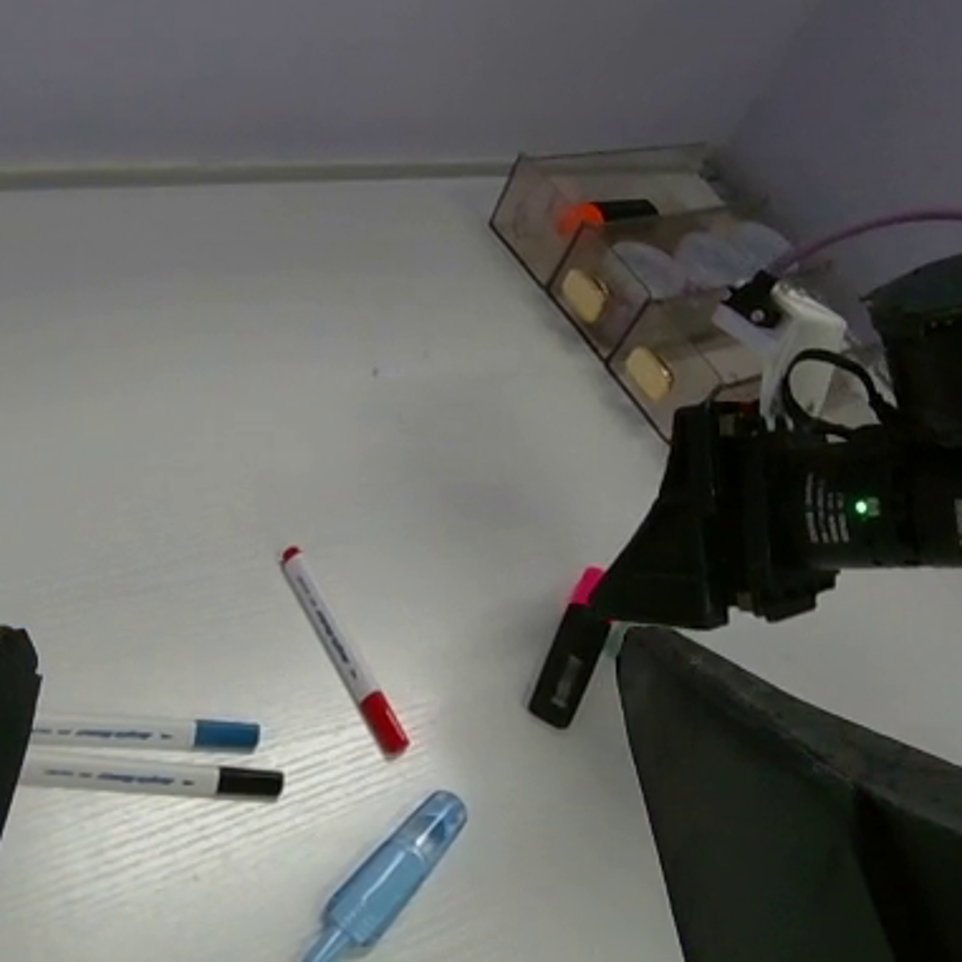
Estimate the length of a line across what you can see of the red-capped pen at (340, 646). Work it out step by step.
True size ≈ 12.3 cm
Edge pixels: (286, 549), (399, 752)
Size in the image = √((399 - 286)² + (752 - 549)²) = 232 px
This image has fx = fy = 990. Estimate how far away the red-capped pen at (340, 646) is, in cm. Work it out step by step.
Distance = focal length · true size / size in the image = 990 · 12.3 / 232 = 52.5 cm
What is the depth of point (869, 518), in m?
0.40
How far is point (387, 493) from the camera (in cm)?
57.8
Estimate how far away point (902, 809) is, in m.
0.08
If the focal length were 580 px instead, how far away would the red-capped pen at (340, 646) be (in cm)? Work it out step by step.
Distance = focal length · true size / size in the image = 580 · 12.3 / 232 = 30.8 cm
